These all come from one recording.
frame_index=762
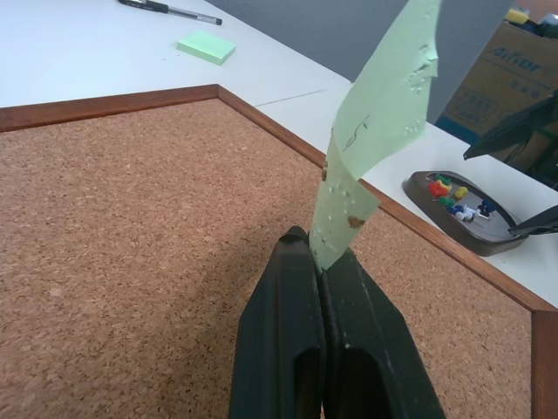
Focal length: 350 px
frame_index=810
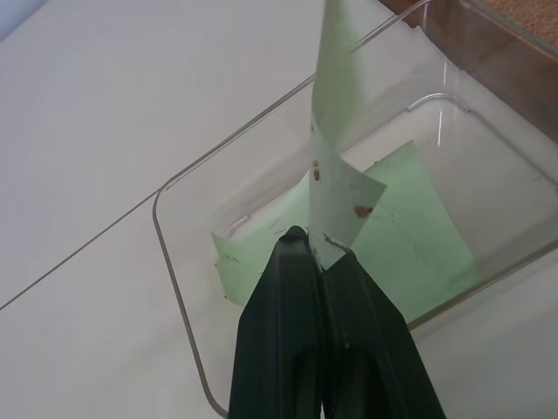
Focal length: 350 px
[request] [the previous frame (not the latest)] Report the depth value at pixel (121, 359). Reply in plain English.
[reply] It's 0.104 m away.
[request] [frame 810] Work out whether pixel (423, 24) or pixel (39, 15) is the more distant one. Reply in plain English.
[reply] Pixel (39, 15) lies farther out.
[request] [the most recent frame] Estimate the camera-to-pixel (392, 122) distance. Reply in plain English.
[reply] I'd say 0.180 m.
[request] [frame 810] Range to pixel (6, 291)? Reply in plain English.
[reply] Pixel (6, 291) sits about 0.262 m away.
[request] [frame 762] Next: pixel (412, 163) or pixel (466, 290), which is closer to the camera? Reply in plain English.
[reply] Pixel (466, 290) is closest.
